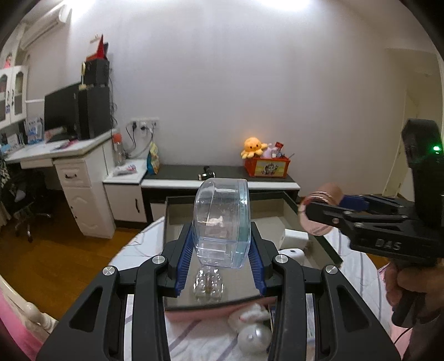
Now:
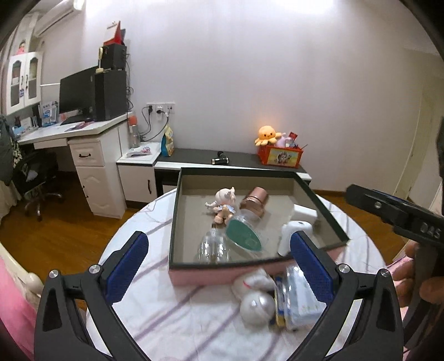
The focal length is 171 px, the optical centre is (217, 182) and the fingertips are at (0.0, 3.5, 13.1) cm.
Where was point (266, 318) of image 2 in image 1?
[262, 348]
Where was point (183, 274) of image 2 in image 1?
[178, 314]
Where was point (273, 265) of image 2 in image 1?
[267, 298]
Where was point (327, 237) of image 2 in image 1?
[319, 258]
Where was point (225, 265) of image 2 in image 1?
[219, 305]
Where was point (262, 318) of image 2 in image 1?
[259, 348]
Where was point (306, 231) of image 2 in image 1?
[298, 258]
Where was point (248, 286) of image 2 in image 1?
[244, 321]
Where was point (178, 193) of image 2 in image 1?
[165, 224]
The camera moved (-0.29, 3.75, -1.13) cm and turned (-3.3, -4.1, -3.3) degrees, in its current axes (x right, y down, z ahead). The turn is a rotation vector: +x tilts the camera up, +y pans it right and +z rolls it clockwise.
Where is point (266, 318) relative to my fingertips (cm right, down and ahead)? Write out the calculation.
In image 1: (262, 348)
Lens distortion: too large to triangulate
Depth by eye ≈ 14.5 cm
Right of the camera ≈ 5.6 cm
Down from the camera ≈ 15.7 cm
From the fingertips = (right, down, depth) − fingertips = (5.6, 15.7, 14.5) − (0.0, 3.5, 13.1) = (5.6, 12.2, 1.4) cm
Between the fingers? no
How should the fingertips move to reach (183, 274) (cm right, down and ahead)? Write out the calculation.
In image 1: (178, 314)
Lens distortion: too large to triangulate
Depth by eye ≈ 18.3 cm
Right of the camera ≈ -4.2 cm
Down from the camera ≈ 11.1 cm
From the fingertips = (right, down, depth) − fingertips = (-4.2, 11.1, 18.3) − (0.0, 3.5, 13.1) = (-4.2, 7.6, 5.2) cm
Between the fingers? no
